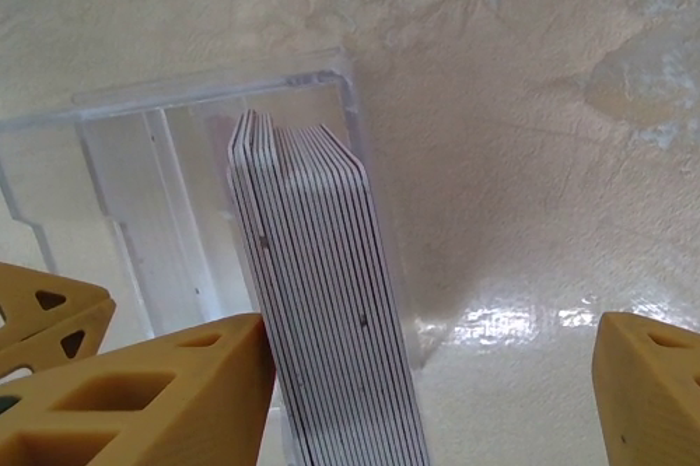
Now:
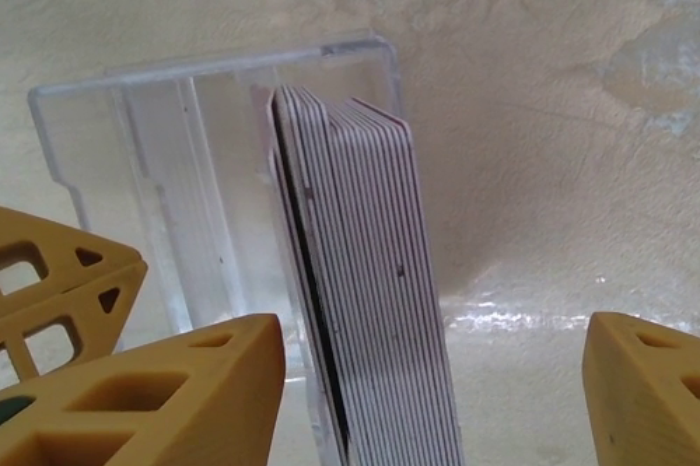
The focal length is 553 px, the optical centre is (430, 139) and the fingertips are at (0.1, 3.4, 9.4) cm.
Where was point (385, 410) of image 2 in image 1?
[355, 463]
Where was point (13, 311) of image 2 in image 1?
out of view
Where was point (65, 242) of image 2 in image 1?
[23, 286]
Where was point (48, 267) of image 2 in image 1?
[5, 315]
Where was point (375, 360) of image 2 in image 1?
[342, 413]
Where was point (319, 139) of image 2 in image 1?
[271, 183]
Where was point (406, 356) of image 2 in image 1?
[374, 408]
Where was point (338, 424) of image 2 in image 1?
out of view
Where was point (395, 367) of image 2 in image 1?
[363, 419]
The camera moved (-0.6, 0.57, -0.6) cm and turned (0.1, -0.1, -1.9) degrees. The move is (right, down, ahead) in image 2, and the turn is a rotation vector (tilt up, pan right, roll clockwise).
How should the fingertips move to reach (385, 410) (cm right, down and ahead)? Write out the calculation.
Match in image 1: (355, 463)
Lens distortion: small
Without the rotation = (355, 463) rotated by (-0.1, 0.1, 1.9) degrees = (345, 462)
Shift in y = 462 - 410 = 52 px
Pixels from centre = 462 - 139 = 323 px
Depth = (focal length × move down - pixels from centre × move ahead) / shift = (553 × 0.57 - 323 × (-0.6)) / 52 = (315.21 - (-193.8)) / 52 = 509.01 / 52 = 9.8 cm
Right of the camera = (x - centre x) × depth / focal length = (385 - 430) × 9.8 / 553 = -0.8 cm
Down from the camera = (y - centre y) × depth / focal length = (410 - 139) × 9.8 / 553 = 4.8 cm
From the fingertips = (right, down, depth) - fingertips = (-0.8, 4.8, 9.8) - (0.1, 3.4, 9.4) = (-0.9, 1.4, 0.4) cm
Between the fingers? maybe
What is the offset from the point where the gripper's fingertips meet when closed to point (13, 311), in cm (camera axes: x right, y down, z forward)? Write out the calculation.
Match in image 1: out of view, so can't triangulate
Depth by eye ≈ 11.6 cm
Right of the camera ≈ -8.9 cm
Down from the camera ≈ 3.7 cm
From the fingertips = (right, down, depth) - fingertips = (-8.9, 3.7, 11.6) - (0.1, 3.4, 9.4) = (-9.0, 0.3, 2.2) cm
Between the fingers? no
